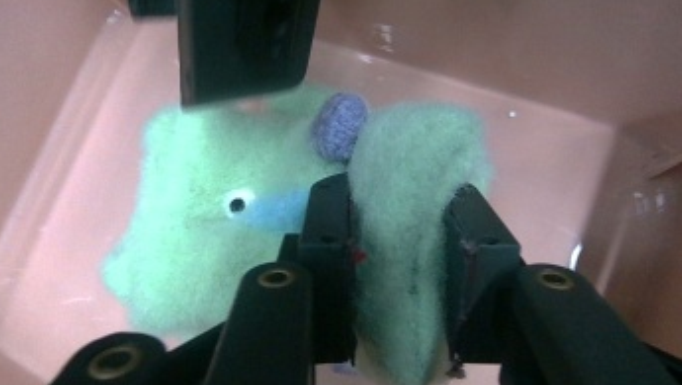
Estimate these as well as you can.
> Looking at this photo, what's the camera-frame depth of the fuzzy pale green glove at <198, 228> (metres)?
about 0.105 meters
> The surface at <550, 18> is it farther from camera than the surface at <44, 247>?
no
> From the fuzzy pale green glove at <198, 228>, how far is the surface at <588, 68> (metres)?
about 0.118 meters
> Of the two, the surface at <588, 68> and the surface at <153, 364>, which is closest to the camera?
the surface at <153, 364>
